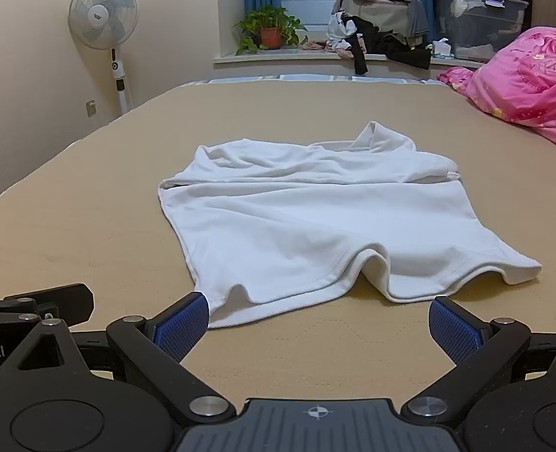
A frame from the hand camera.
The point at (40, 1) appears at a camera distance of 58.3 in.
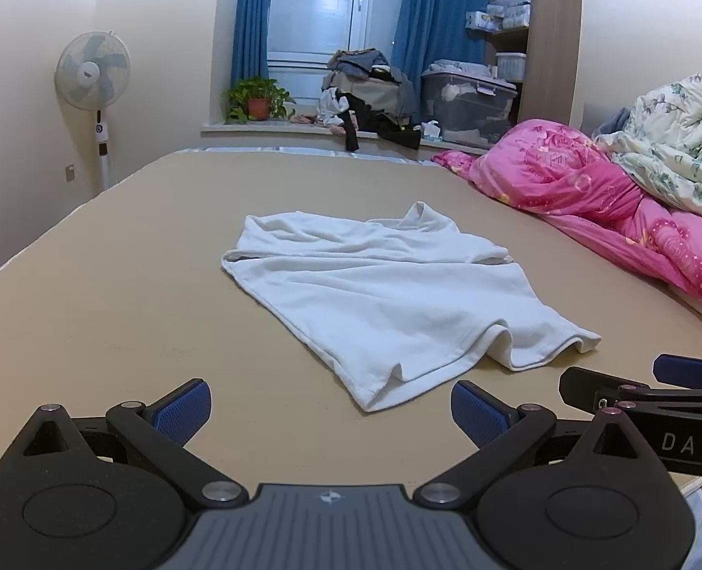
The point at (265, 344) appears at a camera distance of 16.4 in.
